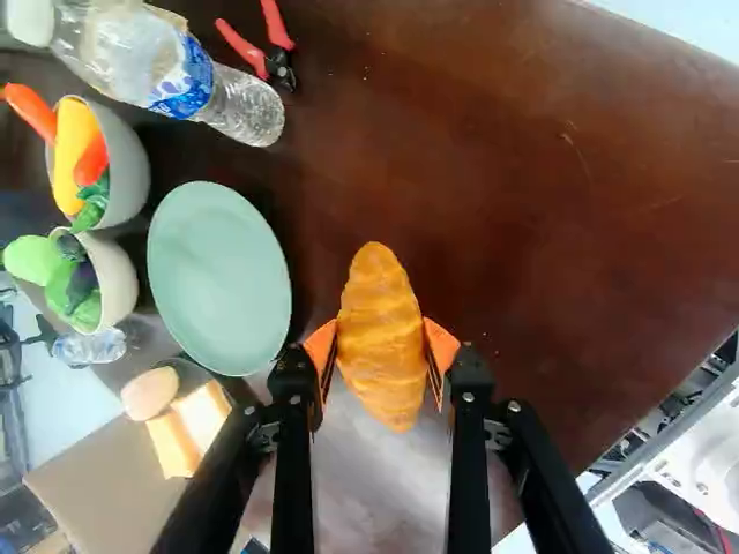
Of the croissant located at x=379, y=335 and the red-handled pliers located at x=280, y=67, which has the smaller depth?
croissant
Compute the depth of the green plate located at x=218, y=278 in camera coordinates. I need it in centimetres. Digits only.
36.2
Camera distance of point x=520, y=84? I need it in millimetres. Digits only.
209
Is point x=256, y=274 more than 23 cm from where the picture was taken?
Yes.
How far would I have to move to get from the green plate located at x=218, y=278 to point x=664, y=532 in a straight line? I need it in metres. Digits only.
0.871
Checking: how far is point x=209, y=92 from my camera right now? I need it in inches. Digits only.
8.1
